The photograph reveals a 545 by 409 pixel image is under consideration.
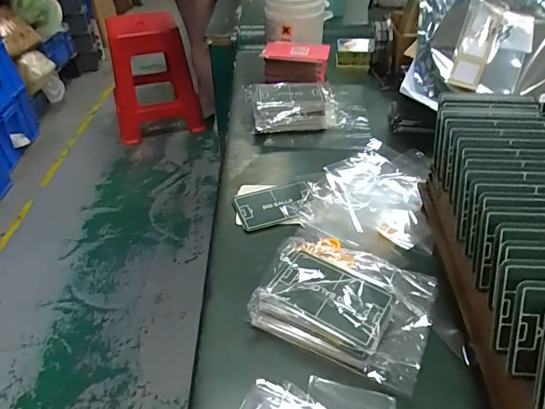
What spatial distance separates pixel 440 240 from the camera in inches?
14.08

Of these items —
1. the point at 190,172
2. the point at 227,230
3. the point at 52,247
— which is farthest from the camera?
the point at 190,172

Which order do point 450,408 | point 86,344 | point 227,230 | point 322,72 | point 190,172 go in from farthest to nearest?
point 190,172 → point 86,344 → point 322,72 → point 227,230 → point 450,408

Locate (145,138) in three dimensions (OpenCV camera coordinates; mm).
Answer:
(-621, -323, 2012)

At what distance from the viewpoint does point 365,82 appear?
0.659 m

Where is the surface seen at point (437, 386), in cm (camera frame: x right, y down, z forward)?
(11.3, 12.4, 28.1)

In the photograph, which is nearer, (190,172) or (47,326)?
(47,326)

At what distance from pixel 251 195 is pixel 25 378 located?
3.215ft

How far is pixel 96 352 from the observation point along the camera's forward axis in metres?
1.102

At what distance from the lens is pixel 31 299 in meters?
1.253

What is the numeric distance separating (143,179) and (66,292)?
601 mm

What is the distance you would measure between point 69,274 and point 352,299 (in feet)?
4.107

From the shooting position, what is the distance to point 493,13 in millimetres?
509

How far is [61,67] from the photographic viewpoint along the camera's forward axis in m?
2.436

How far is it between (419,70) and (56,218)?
1.429 meters

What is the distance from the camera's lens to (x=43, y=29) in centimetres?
216.4

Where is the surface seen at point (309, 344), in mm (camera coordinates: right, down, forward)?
(26, 99, 290)

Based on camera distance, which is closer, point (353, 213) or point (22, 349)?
point (353, 213)

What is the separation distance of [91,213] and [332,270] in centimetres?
143.6

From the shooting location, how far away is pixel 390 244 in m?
0.380

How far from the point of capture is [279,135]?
51.9 cm

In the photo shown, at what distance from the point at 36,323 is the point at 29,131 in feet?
3.560

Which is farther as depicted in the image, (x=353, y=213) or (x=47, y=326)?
(x=47, y=326)
